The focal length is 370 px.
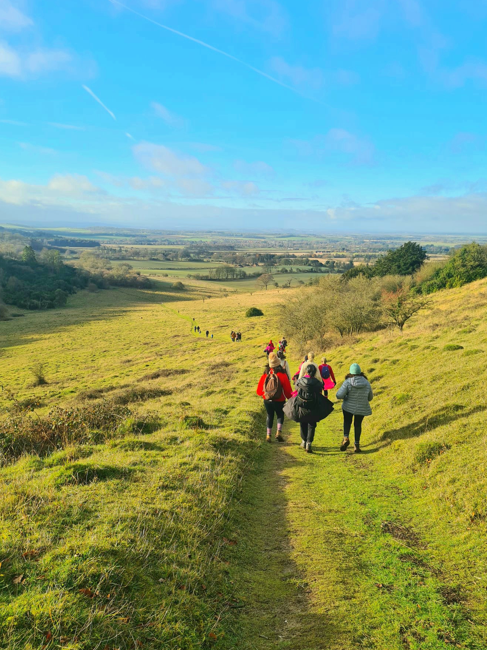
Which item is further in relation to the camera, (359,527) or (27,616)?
(359,527)

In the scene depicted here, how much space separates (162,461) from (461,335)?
15.5m

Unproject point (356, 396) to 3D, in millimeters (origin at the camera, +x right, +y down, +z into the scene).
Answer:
(2924, 1863, 9410)

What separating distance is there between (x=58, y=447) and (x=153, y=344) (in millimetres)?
44694

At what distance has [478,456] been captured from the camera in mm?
7140

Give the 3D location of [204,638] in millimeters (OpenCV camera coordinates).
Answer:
(-396, 3256, 3902)

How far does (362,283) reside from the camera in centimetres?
3832

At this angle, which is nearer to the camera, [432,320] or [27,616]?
[27,616]

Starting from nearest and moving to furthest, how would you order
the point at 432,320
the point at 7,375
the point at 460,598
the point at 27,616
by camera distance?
the point at 27,616 → the point at 460,598 → the point at 432,320 → the point at 7,375

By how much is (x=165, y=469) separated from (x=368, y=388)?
5308mm

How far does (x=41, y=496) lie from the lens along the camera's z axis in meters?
5.68

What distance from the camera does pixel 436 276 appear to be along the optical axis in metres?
59.5

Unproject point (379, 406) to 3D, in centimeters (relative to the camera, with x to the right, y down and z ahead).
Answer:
(460, 277, 1231)

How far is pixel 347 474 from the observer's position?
843 cm

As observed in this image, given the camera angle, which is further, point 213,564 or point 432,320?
point 432,320

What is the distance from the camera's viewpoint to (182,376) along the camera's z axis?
27650mm

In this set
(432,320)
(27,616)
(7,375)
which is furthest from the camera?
(7,375)

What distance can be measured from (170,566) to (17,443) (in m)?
6.79

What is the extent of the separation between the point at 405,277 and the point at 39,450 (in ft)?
204

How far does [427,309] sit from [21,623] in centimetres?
3704

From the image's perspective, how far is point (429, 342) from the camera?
18.0 m

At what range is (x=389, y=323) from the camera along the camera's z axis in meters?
28.9

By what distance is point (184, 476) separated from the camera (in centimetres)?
723
